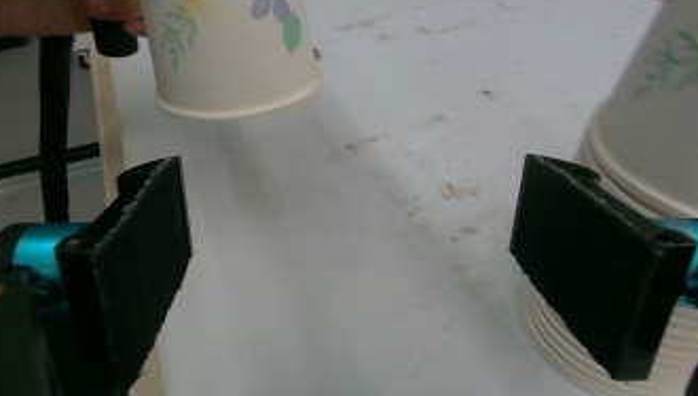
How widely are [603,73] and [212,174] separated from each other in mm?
301

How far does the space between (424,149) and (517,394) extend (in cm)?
16.0

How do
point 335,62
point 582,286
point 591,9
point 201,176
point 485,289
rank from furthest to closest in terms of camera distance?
point 591,9 → point 335,62 → point 201,176 → point 485,289 → point 582,286

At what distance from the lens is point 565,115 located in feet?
1.061

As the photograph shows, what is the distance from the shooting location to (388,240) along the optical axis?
0.241 m

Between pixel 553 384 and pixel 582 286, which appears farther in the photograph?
pixel 553 384

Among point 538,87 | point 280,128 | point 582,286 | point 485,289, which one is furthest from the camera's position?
point 538,87

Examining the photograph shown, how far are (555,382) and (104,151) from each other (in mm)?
298

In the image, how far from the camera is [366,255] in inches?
9.19

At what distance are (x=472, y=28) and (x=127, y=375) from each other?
0.434 meters

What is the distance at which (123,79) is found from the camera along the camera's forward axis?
0.385 m

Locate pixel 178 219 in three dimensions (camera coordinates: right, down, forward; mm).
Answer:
(-38, 5, 99)

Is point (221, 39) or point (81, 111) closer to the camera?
point (221, 39)

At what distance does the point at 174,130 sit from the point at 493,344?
25.1 centimetres

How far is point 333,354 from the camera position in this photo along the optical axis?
19.3cm

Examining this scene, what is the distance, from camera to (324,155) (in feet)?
0.969

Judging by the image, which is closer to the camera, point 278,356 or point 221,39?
point 221,39

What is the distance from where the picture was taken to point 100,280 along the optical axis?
6.6 cm

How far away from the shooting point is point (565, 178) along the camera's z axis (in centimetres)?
9.3

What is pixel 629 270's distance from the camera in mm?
75

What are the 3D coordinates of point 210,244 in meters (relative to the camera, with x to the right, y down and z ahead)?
(-0.074, 0.025, 0.240)

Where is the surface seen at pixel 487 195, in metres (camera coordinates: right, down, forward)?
(0.077, -0.001, 0.265)

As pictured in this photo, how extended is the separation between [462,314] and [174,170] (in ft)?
0.494
